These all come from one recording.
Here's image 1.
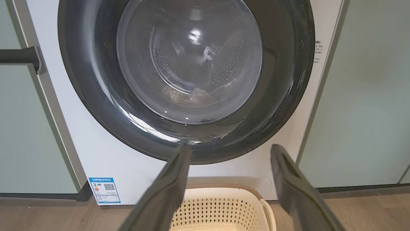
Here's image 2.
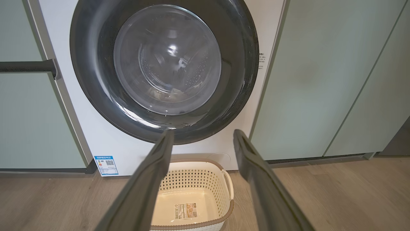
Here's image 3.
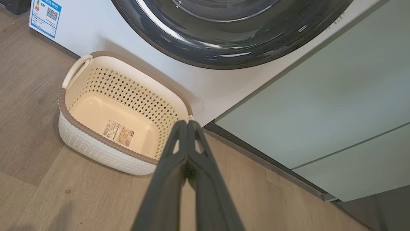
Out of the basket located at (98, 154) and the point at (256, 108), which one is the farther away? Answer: The point at (256, 108).
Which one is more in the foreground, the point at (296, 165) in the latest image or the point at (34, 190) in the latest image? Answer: The point at (34, 190) in the latest image.
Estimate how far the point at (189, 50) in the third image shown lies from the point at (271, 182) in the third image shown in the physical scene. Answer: About 26.7 inches.
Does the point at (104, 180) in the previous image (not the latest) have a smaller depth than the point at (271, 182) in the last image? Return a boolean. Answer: True
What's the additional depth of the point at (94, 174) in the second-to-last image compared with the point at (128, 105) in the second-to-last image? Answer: About 7.2 inches.
